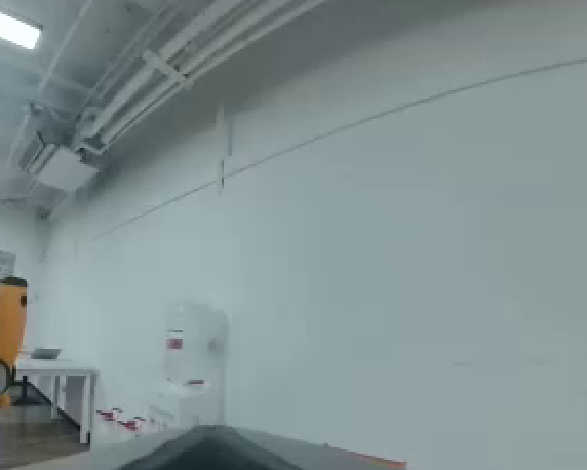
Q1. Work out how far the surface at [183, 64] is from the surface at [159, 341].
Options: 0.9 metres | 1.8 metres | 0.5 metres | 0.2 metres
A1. 1.8 metres

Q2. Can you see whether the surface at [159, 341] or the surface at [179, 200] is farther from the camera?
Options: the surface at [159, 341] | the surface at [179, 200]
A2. the surface at [179, 200]

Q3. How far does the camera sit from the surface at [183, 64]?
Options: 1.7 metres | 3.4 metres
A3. 1.7 metres

